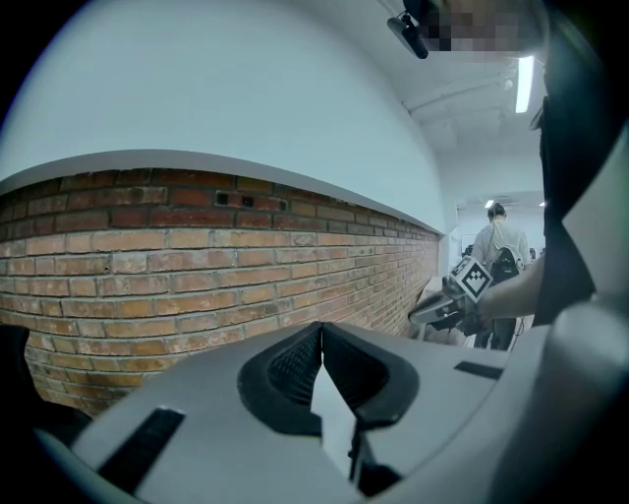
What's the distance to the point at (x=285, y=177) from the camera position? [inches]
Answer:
15.5
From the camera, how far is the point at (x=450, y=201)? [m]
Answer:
2.264
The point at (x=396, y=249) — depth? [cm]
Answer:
106.6
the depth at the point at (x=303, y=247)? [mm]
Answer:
551
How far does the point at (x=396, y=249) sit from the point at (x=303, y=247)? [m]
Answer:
0.845
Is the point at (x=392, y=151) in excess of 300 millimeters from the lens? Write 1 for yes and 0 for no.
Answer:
1
